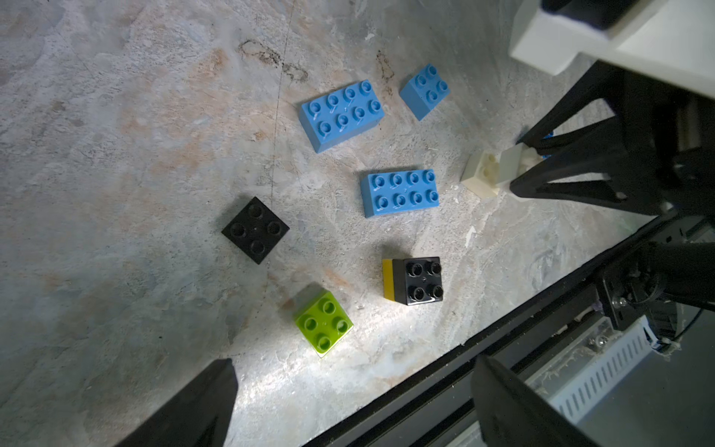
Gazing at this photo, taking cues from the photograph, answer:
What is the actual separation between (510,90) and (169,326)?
392mm

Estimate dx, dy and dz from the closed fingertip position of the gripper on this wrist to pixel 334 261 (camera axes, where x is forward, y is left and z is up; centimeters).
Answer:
(11.0, 1.5, 2.4)

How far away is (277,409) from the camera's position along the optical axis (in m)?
0.181

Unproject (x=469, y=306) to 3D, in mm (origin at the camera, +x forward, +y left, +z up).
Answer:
(242, -112, -72)

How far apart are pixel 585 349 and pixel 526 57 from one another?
305 millimetres

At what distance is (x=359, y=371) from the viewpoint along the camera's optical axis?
0.663ft

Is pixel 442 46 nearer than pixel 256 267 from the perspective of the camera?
No

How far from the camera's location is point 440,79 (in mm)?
236

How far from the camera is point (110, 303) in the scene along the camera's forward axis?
0.157m

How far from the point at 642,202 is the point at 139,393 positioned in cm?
32.4

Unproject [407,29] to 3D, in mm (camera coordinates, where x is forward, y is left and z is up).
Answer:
(255, -55, 189)

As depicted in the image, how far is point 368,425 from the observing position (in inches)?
7.83

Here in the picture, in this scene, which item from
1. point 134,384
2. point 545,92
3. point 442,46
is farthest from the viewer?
point 545,92

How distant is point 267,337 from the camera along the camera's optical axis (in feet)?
0.602

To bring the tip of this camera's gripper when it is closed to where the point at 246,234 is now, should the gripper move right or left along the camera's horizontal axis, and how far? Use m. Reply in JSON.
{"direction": "left", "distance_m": 0.071}

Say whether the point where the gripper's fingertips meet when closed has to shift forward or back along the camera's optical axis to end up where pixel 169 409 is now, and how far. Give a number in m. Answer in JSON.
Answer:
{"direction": "back", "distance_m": 0.027}

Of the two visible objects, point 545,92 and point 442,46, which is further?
point 545,92

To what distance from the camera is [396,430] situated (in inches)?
8.07

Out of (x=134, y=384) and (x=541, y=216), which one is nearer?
(x=134, y=384)

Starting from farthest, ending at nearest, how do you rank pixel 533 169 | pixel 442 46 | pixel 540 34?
pixel 442 46
pixel 533 169
pixel 540 34

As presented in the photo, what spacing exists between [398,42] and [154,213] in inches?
10.06

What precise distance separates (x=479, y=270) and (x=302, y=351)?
181mm

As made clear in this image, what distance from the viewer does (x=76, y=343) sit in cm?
15.0

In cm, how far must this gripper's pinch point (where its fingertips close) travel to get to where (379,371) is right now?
12.9

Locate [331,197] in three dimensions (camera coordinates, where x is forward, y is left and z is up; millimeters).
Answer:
(210, 18, 24)

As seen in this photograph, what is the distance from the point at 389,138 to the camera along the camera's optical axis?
234 mm

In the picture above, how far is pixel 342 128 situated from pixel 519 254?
22.4cm
